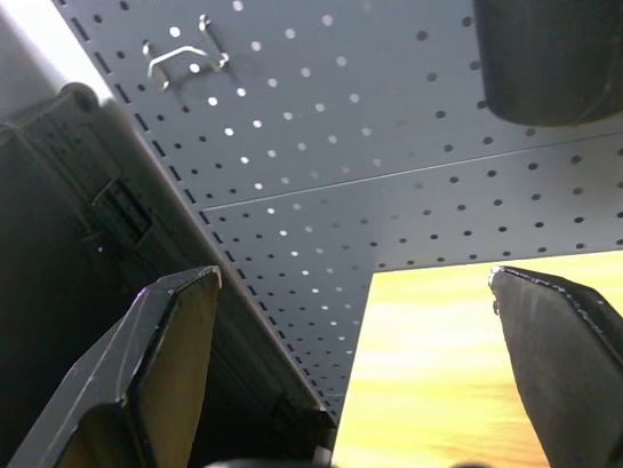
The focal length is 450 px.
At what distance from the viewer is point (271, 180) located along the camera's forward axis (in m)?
0.40

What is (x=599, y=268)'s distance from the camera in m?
0.33

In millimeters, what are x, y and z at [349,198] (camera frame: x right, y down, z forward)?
(32, -30, 387)

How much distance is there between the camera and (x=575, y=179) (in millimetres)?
310

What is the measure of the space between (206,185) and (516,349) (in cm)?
37.2

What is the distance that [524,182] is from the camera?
324mm

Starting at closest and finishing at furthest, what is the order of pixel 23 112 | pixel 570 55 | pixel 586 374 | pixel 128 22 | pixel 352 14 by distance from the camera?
pixel 586 374 < pixel 570 55 < pixel 352 14 < pixel 128 22 < pixel 23 112

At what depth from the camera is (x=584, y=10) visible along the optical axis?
16.2cm

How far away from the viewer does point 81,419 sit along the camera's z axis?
0.194 ft

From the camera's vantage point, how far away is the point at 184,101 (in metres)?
0.37

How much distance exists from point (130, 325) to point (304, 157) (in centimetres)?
31.0

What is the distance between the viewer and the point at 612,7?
161 millimetres

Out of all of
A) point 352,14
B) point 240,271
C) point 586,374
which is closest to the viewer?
point 586,374

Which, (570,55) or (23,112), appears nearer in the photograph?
(570,55)

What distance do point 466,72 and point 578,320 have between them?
249mm

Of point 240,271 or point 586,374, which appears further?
point 240,271

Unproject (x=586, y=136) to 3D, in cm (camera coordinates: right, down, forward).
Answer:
(17.9, -6.3, 28.8)

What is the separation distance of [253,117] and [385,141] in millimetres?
106

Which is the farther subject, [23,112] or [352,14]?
[23,112]

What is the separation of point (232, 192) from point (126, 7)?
0.17 meters

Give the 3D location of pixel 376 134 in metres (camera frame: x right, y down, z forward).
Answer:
(0.048, -0.074, 0.336)

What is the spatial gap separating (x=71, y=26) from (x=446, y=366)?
1.265ft

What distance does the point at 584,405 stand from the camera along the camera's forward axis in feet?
0.23
